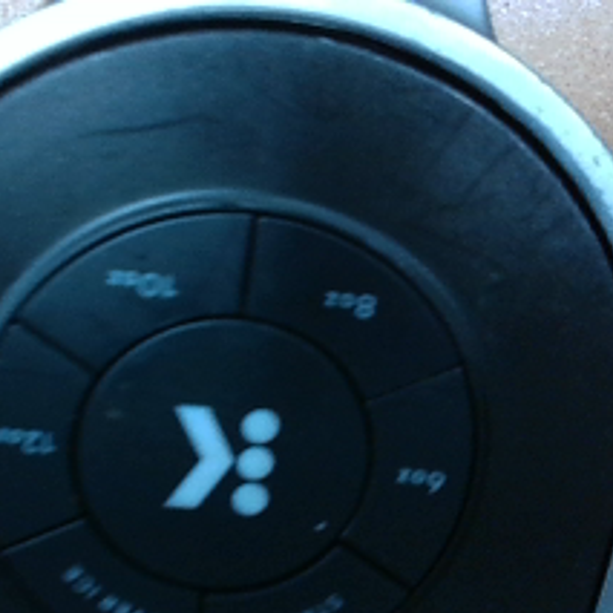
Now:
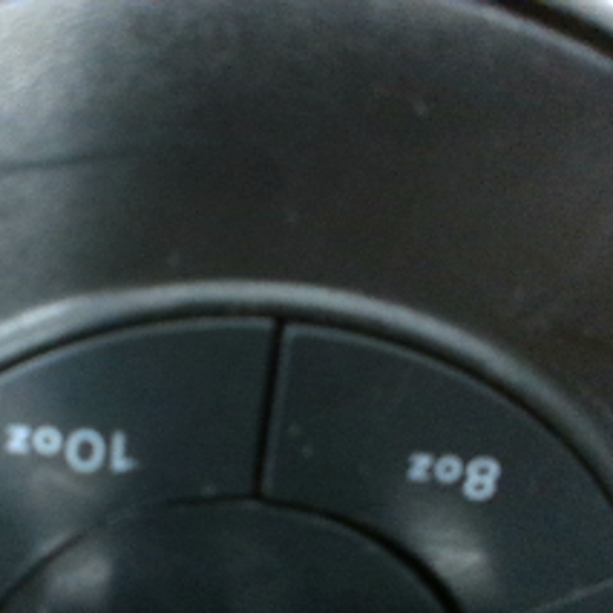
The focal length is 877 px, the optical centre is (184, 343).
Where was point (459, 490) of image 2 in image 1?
[352, 313]
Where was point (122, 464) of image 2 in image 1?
[170, 293]
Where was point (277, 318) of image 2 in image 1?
[255, 212]
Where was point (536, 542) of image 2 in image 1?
[398, 346]
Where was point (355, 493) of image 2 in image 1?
[297, 314]
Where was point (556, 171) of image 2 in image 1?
[401, 137]
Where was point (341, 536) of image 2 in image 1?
[289, 339]
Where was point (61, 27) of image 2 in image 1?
[147, 59]
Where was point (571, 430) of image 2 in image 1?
[415, 280]
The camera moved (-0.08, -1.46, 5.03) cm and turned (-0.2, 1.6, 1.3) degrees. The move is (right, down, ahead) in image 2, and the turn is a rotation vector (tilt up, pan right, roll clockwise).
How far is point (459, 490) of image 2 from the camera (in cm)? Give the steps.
In image 1: (352, 313)
Lens distortion: small
With the camera's turn undone = (352, 313) rotated by (0.2, -1.6, -1.3) degrees = (326, 307)
Disparity in y = 307 - 490 = -183 px
Pixels from centre = 307 - 343 = -36 px
Depth = (focal length · move down - pixels from centre · move ahead) / disparity = (877 · (-1.46) - (-36) · 5.03) / (-183) = (-1280.42 - (-181.08)) / (-183) = -1099.34 / (-183) = 6.0 cm
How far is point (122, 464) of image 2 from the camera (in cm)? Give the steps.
In image 1: (170, 293)
Lens distortion: small
With the camera's turn undone = (170, 293) rotated by (0.2, -1.6, -1.3) degrees = (144, 290)
Disparity in y = 290 - 464 = -174 px
Pixels from centre = 290 - 343 = -53 px
Depth = (focal length · move down - pixels from centre · move ahead) / disparity = (877 · (-1.46) - (-53) · 5.03) / (-174) = (-1280.42 - (-266.59)) / (-174) = -1013.83 / (-174) = 5.8 cm
